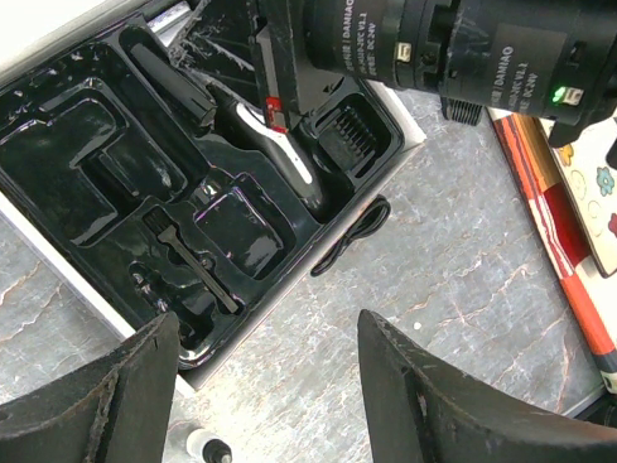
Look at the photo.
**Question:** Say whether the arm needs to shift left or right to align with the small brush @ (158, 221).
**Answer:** left

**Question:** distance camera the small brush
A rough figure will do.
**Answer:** about 30 cm

